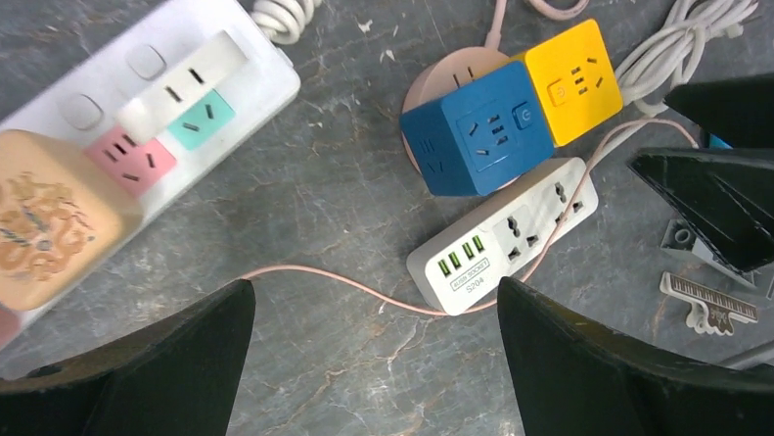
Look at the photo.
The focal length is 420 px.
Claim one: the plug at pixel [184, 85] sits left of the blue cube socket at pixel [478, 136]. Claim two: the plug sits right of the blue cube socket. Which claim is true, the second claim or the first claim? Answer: the first claim
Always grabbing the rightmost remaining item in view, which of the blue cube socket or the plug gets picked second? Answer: the plug
